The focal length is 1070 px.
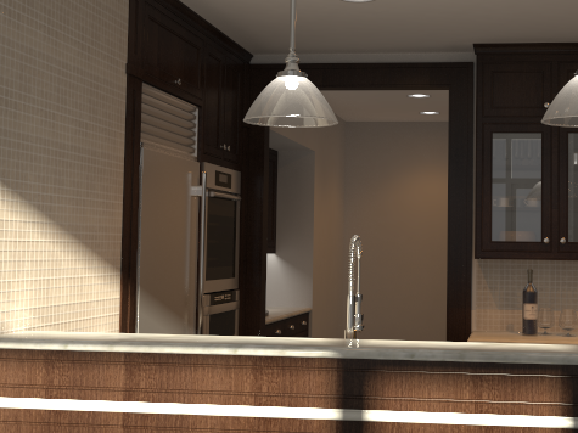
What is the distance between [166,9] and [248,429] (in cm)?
252

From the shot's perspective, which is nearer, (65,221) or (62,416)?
(62,416)

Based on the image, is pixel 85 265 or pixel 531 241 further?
pixel 531 241

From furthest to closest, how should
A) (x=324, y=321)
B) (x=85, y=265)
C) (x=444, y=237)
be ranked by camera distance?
1. (x=444, y=237)
2. (x=324, y=321)
3. (x=85, y=265)

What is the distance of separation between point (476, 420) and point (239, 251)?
3546mm

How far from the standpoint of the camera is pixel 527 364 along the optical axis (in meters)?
3.13

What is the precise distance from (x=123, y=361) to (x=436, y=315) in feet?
22.5

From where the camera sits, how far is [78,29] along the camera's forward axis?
13.6 ft

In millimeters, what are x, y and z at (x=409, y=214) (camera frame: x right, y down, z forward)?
(1135, -17, 10061)

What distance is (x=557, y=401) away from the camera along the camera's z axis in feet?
10.2

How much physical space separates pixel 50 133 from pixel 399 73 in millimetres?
3097

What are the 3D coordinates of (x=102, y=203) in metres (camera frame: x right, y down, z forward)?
(-0.75, -0.05, 4.43)

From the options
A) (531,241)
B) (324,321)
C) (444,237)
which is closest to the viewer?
(531,241)

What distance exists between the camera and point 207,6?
5.41 metres

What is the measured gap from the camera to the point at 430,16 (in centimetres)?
547

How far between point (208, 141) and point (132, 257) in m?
1.33

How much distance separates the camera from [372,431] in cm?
322

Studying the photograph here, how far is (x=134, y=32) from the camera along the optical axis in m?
4.72

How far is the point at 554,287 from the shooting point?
6330 mm

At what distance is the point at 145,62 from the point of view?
16.0 ft

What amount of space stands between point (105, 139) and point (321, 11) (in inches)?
60.5

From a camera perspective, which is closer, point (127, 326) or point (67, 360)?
point (67, 360)

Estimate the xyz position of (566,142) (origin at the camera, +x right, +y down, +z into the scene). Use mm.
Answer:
(1590, -421, 6050)
